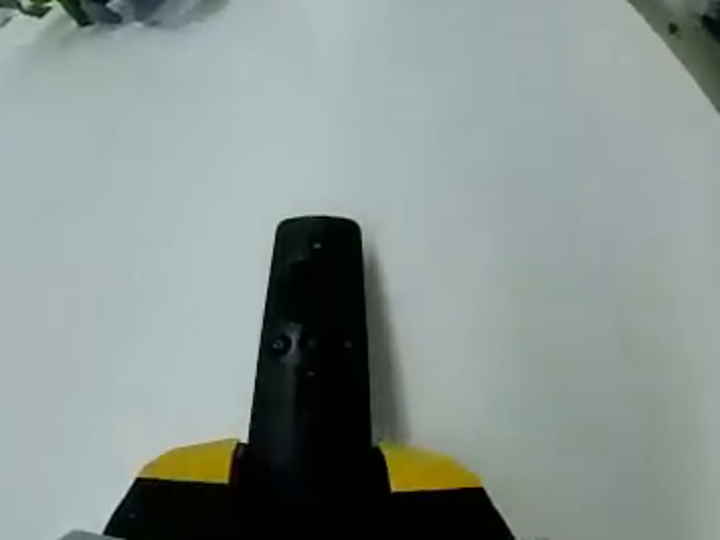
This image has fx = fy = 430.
> Point to the smooth white table, then give the depth in m.
(148, 217), 0.22 meters
> At which pixel can you see a long black plastic remote control, and how far away, in m?
(312, 399), 0.12 meters
> Calculate the distance from the surface at (621, 142) to the wide white desk at pixel (512, 197). A rough figure will do.
~0.10 meters
> Based on this photo, what's the distance between the surface at (217, 100) and the surface at (69, 342)? A rough figure will do.
~0.19 meters
> Give the depth of the surface at (276, 389) relative to the camera. A rough figure will do.
~0.12 meters
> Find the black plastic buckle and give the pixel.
I don't see the black plastic buckle anywhere in the frame.
